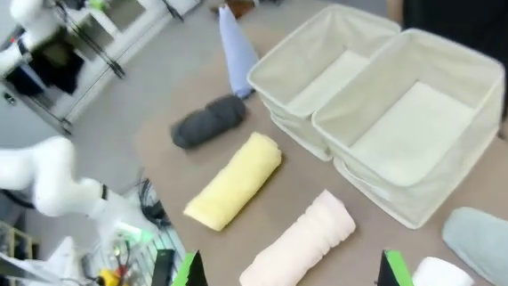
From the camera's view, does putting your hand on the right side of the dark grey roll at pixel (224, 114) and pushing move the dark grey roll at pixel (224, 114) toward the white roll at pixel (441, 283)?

no

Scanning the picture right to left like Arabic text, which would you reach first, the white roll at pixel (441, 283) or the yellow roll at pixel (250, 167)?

the white roll

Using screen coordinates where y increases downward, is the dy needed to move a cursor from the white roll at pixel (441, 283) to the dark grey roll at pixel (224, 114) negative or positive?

negative

